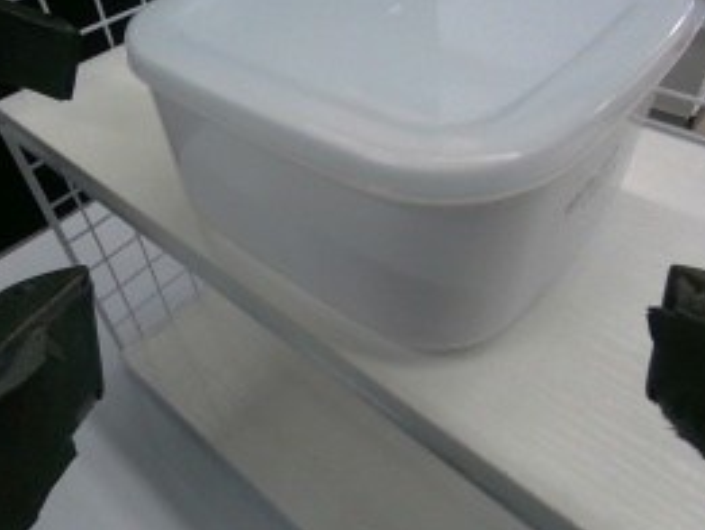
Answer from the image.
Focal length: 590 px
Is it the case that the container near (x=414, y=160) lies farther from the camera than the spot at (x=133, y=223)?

No

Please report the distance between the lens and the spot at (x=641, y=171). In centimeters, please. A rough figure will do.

20 centimeters

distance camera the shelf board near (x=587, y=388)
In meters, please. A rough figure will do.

0.14 meters

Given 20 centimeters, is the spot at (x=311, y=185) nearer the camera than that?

Yes

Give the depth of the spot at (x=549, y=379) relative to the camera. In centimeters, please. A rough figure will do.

15 centimeters

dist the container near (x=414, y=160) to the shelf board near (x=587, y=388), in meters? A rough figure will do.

0.07 meters

